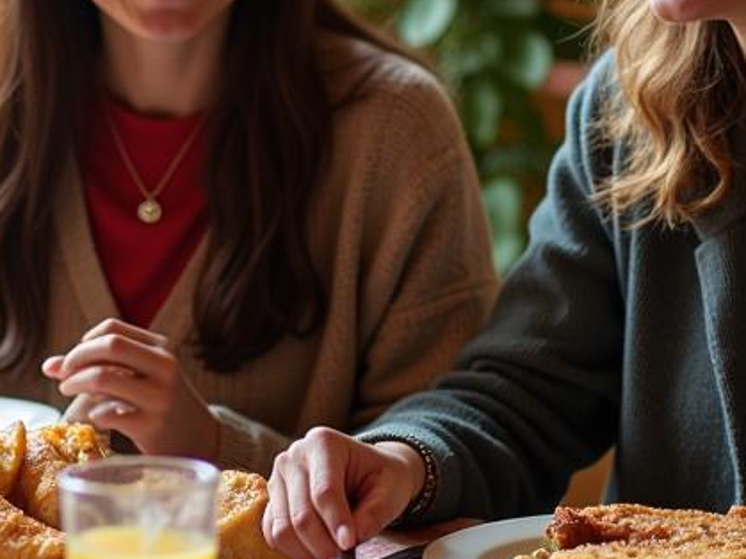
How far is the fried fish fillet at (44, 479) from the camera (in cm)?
191.9
